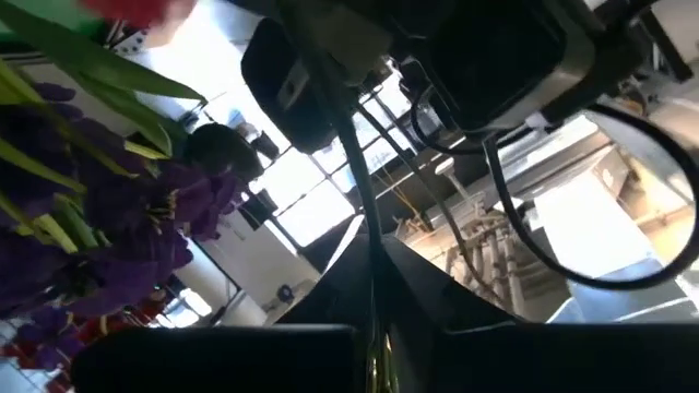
foreground pick, point 253,205 vs point 384,299 = point 384,299
point 563,333 distance from point 580,150 = 3.8 m
point 660,169 distance to camera = 1.7 m
farther from camera (point 321,217 vs point 629,349) = point 321,217
farther from lens, point 580,150 or point 563,333 = point 580,150
3D distance between point 629,349 and point 253,205 = 4.2 m
